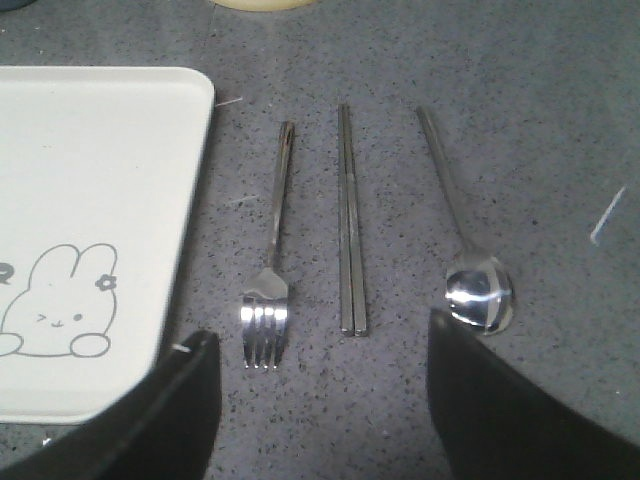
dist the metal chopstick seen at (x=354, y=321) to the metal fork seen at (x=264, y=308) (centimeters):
5.0
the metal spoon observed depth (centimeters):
27.4
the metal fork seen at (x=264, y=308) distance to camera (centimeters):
26.9
